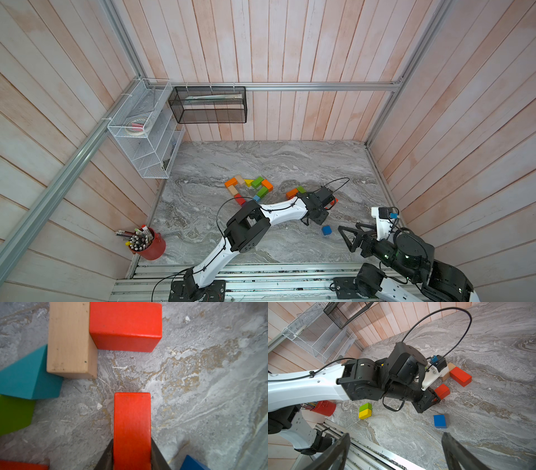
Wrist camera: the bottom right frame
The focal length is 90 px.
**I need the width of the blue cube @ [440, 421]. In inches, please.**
1.2 inches.

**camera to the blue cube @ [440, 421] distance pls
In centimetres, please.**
27.7 centimetres.

